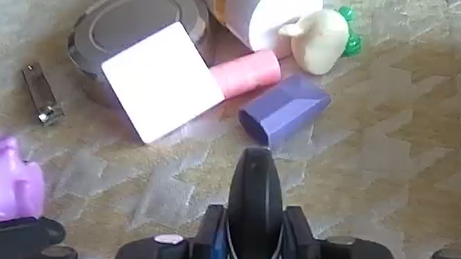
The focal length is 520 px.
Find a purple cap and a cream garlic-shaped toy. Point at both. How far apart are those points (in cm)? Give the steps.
Purple cap: pixel (285, 109), depth ≈ 22.1 cm
Cream garlic-shaped toy: pixel (319, 39), depth ≈ 23.7 cm
Gap in the image plane ≈ 3.6 cm
Depth gap = 23.7 - 22.1 = 1.6 cm
Total distance = √(gap in the image plane² + depth gap²) = √(3.6² + 1.6²) = 3.9 cm
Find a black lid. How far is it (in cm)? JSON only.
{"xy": [255, 210], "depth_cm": 12.1}
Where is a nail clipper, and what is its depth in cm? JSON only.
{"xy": [42, 95], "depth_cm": 25.5}
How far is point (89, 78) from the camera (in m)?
0.243
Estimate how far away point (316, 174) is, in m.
0.212
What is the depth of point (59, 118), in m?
0.249
